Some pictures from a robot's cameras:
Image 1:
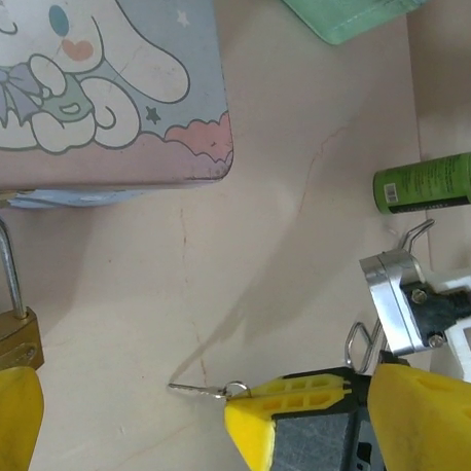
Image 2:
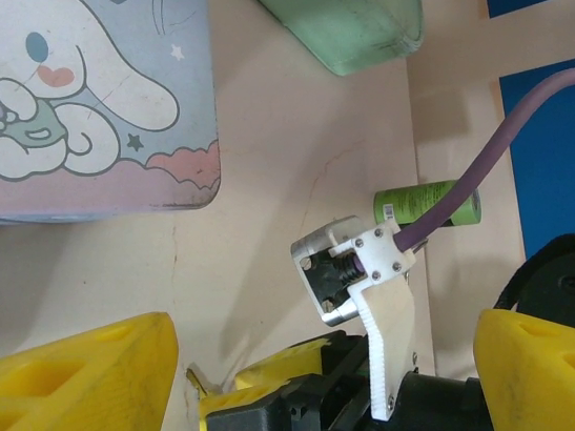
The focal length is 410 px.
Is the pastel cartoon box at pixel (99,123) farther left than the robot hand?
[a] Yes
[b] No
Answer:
[a]
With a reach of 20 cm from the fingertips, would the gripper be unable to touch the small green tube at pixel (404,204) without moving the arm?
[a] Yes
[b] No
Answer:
[a]
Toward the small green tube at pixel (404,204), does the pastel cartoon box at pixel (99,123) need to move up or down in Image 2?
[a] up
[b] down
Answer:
[b]
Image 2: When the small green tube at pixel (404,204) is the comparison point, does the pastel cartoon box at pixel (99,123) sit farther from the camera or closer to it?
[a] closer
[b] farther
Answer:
[a]
